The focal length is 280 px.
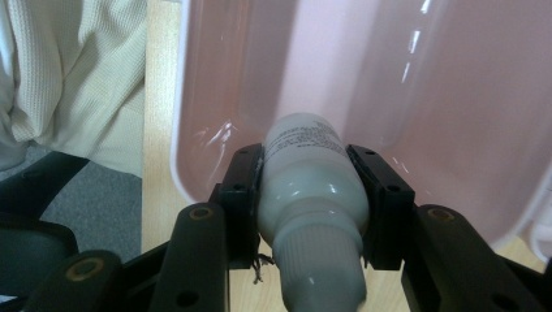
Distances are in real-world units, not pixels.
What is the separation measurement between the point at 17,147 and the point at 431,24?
1.260ft

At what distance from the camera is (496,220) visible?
13.4 centimetres

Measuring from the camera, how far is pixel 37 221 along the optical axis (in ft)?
0.93

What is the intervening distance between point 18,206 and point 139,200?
0.62 metres

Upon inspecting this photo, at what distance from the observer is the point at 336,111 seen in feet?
0.78

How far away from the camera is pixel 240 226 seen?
0.08 m

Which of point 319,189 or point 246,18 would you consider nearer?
point 319,189

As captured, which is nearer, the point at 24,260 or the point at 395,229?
the point at 395,229

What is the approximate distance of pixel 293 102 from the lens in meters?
0.23

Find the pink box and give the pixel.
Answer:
[456, 98]

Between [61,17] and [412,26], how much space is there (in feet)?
0.92

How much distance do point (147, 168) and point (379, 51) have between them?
0.731 ft

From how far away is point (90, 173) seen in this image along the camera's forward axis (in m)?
0.91

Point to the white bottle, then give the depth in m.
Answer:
(311,189), 0.074 m

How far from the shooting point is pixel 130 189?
0.93 m

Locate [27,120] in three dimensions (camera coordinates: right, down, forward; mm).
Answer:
(-216, -31, 245)

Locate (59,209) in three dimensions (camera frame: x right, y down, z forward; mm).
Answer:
(-739, 186, 959)

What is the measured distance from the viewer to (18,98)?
23.7 cm

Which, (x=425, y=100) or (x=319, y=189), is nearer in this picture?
(x=319, y=189)
